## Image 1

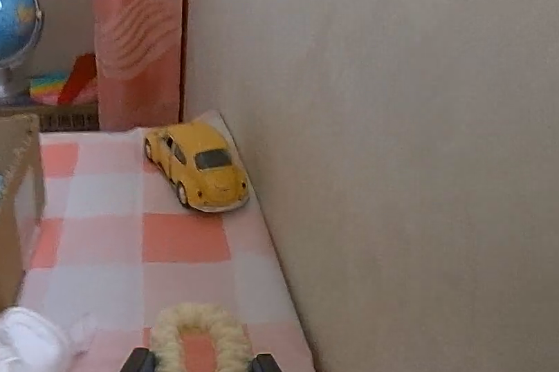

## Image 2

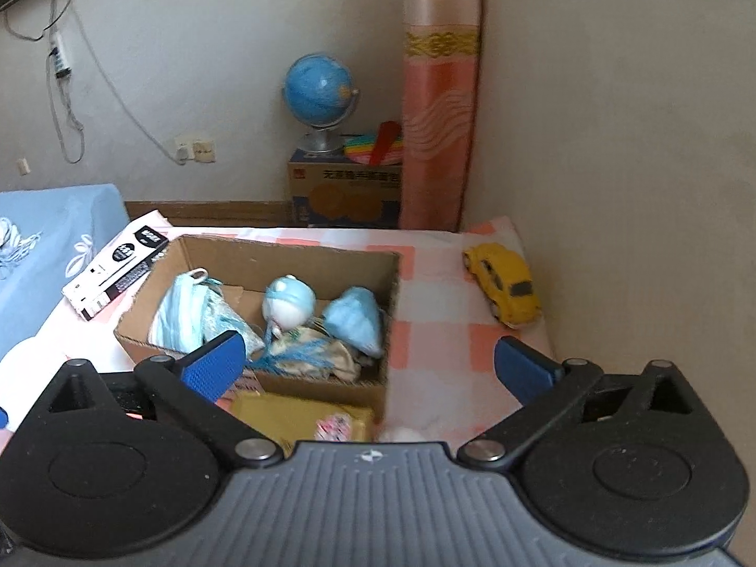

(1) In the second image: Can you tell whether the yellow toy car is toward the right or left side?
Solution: right
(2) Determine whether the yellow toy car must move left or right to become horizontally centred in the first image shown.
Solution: right
